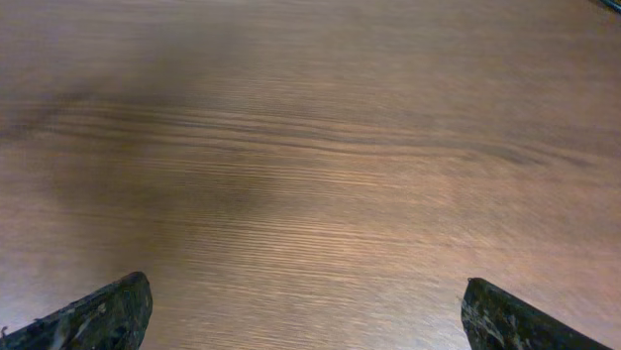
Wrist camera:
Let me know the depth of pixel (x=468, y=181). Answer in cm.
26.4 centimetres
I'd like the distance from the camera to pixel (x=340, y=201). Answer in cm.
26.1 centimetres
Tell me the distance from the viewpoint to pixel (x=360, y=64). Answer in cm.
31.0 centimetres
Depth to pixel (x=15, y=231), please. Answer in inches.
10.2 inches
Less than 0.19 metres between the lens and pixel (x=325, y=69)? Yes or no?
no
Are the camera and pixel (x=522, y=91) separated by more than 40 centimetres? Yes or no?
no
